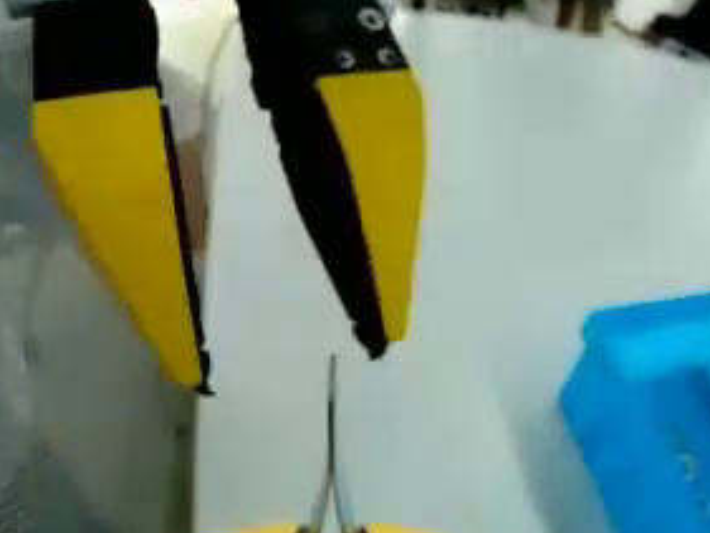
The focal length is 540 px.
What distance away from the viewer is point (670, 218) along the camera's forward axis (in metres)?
0.381

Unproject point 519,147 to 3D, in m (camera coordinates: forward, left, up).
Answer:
(0.429, -0.138, 0.099)

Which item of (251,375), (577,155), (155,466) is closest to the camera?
(155,466)

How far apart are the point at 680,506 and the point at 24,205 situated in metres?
0.288

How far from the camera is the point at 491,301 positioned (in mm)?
293

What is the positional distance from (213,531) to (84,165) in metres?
0.162

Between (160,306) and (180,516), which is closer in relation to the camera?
(160,306)

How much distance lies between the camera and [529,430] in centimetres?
23.3

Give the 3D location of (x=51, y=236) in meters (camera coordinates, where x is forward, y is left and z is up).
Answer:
(0.213, 0.135, 0.013)

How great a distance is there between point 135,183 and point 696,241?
1.373 feet

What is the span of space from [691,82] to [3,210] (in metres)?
0.869

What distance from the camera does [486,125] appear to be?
45.3 cm

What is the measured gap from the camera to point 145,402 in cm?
23.0

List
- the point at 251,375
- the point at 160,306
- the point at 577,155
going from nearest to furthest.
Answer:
the point at 160,306, the point at 251,375, the point at 577,155

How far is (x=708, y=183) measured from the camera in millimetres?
441

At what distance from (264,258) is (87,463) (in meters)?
0.148

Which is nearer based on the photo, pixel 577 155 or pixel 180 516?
pixel 180 516

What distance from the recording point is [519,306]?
0.957ft

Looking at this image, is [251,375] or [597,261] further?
[597,261]

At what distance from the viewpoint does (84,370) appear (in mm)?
222

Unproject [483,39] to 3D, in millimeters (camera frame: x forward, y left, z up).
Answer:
(644, -171, 296)

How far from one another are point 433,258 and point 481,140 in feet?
0.543

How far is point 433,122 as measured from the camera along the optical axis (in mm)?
443
